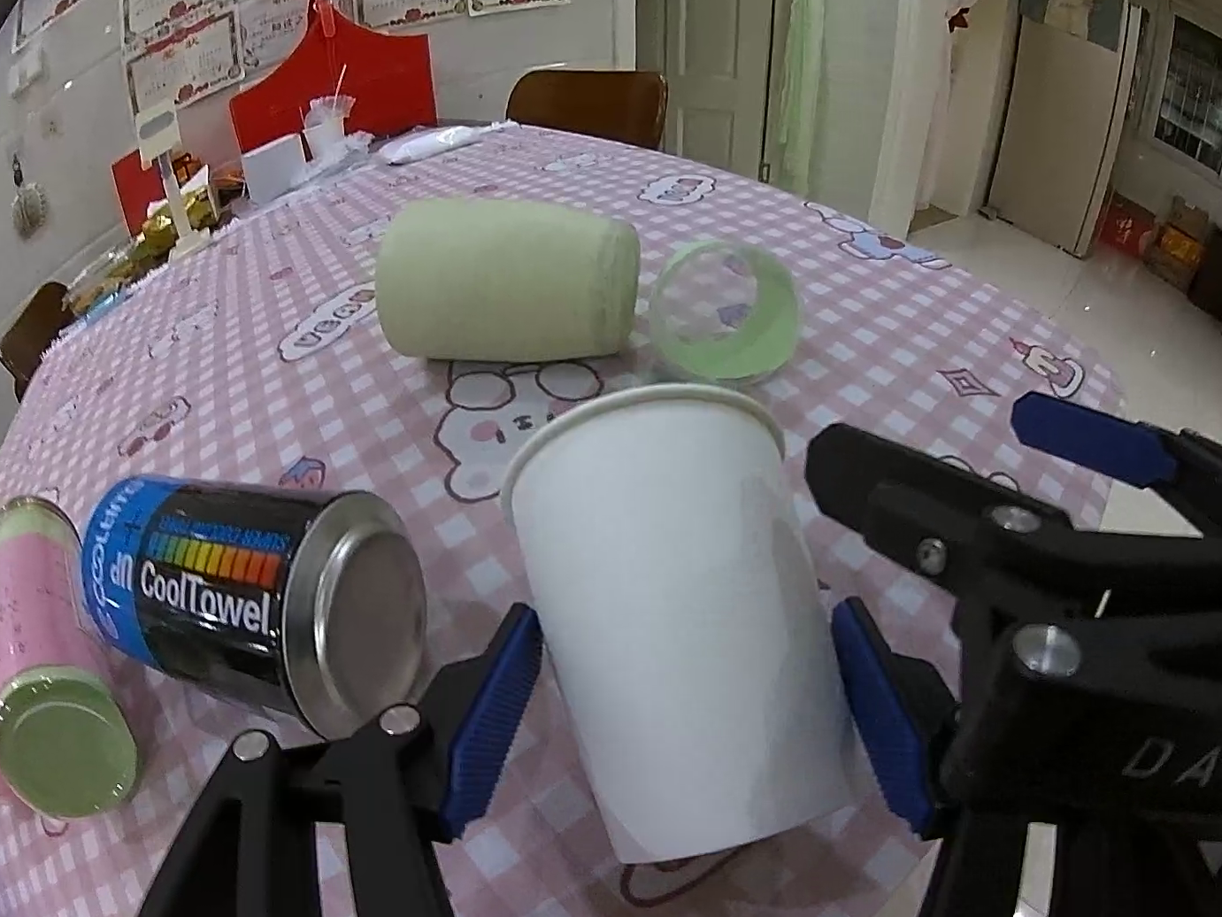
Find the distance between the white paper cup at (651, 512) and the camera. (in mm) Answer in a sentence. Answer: The z-distance from the camera to the white paper cup at (651, 512) is 99 mm.
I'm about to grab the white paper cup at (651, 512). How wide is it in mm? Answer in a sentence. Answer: The span of the white paper cup at (651, 512) from edge to edge is 55 mm.
